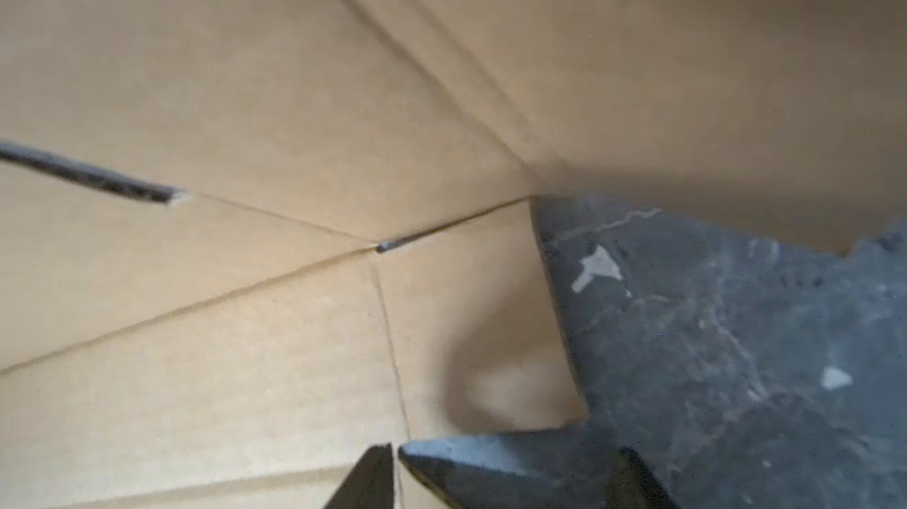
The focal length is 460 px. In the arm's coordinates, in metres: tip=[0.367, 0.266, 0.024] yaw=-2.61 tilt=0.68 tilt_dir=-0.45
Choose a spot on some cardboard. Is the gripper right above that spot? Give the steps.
Cardboard: pixel (227, 5)
Where the gripper would land: (517, 445)
Offset right in the picture ~ 0.002 m
Offset up in the picture ~ 0.063 m
Picture right, in the arm's axes = (cos(yaw), sin(yaw)) = (cos(-2.61), sin(-2.61)) = (-0.862, -0.507)
Picture up, in the arm's axes = (-sin(yaw), cos(yaw)) = (0.507, -0.862)
Move = offset right * picture right + offset up * picture up = 0.002 * (-0.862, -0.507) + 0.063 * (0.507, -0.862) = (0.030, -0.055) m
New position = tip + move = (0.367, 0.266) + (0.030, -0.055) = (0.397, 0.211) m
Distance to move = sqrt(0.030**2 + (-0.055)**2) = 0.063 m
Lined up (within 0.02 m)? 0.063 >= 0.02, so no
